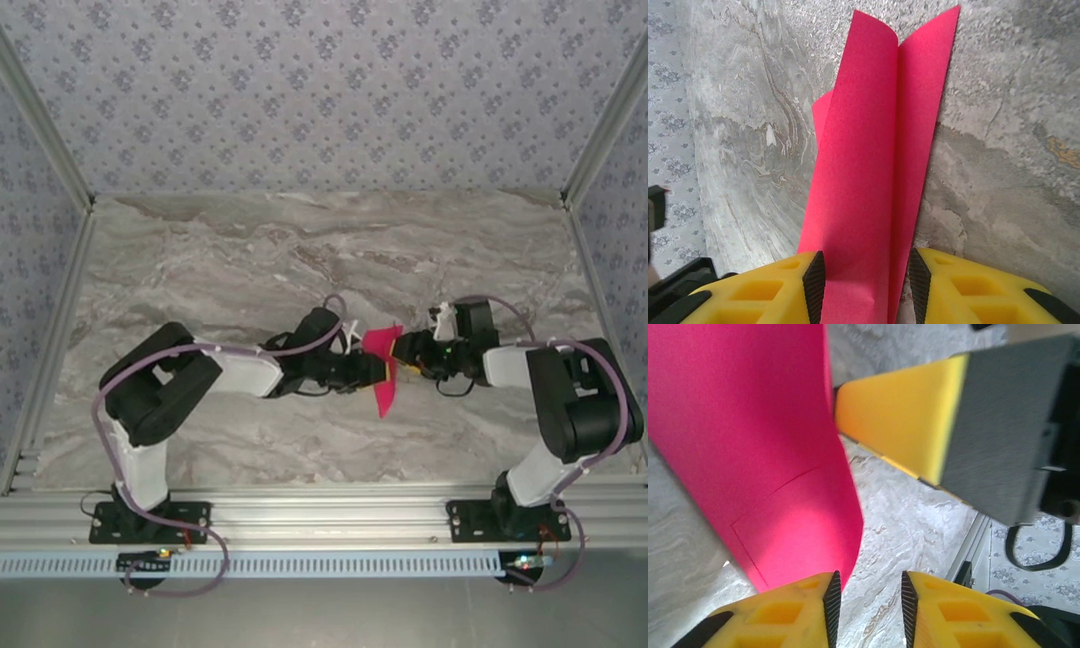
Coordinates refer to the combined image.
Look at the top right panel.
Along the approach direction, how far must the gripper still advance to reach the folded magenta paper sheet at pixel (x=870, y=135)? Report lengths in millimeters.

Roughly 16 millimeters ahead of the tips.

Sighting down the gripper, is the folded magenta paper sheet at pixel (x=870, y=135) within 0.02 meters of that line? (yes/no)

No

